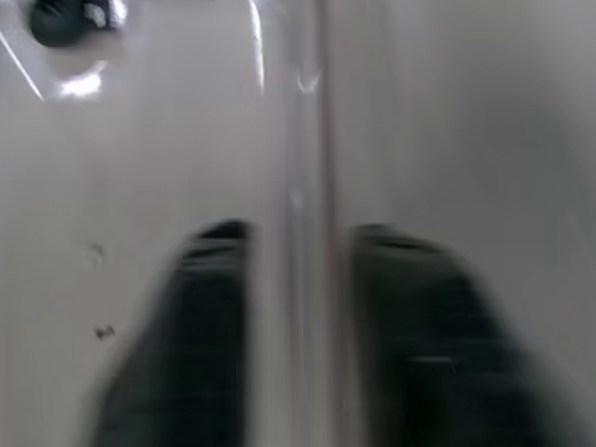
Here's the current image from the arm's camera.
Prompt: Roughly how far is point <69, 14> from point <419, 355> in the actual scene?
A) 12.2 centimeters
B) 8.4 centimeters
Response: A)

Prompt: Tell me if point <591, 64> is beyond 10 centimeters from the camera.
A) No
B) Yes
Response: B)

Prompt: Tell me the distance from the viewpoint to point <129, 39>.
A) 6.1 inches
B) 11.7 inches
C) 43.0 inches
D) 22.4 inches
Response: A)

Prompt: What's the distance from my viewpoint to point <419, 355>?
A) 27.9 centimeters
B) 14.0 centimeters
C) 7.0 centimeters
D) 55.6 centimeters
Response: C)

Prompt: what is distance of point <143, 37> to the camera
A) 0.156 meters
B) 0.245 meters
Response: A)

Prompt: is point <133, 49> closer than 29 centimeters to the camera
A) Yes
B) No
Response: A)

